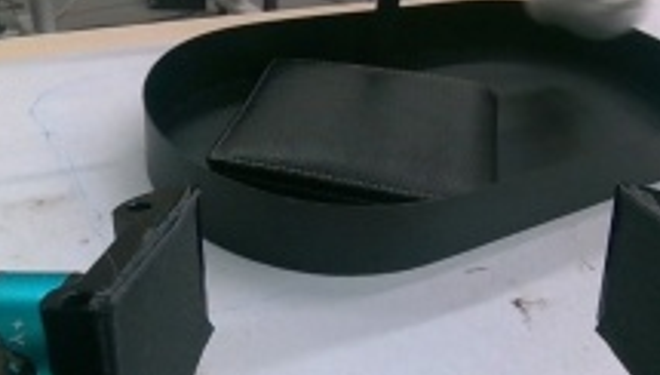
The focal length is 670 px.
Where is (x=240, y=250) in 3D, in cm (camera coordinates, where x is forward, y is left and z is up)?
(23.5, 3.1, -2.2)

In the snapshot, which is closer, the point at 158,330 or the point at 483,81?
the point at 158,330

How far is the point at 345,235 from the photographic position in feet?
0.737

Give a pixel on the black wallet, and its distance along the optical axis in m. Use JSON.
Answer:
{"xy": [363, 130], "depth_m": 0.288}

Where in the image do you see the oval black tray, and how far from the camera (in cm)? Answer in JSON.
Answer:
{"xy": [419, 238], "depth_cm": 23.3}

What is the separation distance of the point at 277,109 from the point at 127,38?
0.129 metres

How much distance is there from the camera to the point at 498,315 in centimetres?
22.6

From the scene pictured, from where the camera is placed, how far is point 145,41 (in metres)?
0.377

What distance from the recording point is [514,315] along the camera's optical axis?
0.227 m

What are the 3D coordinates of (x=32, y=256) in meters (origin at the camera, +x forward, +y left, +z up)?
(0.227, 0.101, -0.024)

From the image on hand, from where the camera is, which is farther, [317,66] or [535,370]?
[317,66]

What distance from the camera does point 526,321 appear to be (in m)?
0.225

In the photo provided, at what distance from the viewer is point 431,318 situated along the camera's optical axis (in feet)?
0.729

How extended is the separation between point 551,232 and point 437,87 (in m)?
0.094

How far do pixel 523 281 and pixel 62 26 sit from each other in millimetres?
1961

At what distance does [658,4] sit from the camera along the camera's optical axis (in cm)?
54.8

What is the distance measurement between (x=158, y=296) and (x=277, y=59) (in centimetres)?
26.1

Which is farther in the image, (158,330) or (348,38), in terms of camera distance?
(348,38)

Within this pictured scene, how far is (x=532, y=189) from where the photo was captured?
253 millimetres
